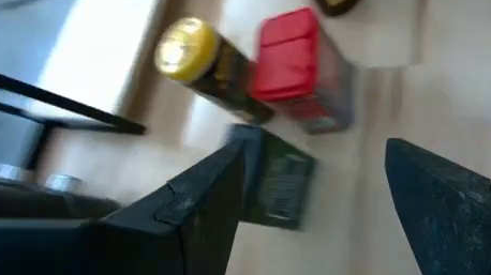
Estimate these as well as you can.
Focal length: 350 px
> In the wrist view, how should the gripper be shifted to sit in line with the black tin at (281, 181)?
0.009 m to the left, 0.077 m down
> Is the gripper going to be short of the black tin at (281, 181) even after moving 0.05 m in the direction it points? True or false?
True
> does the red tin at (294, 72) fall within 0.055 m of gripper tips
True or false?
False
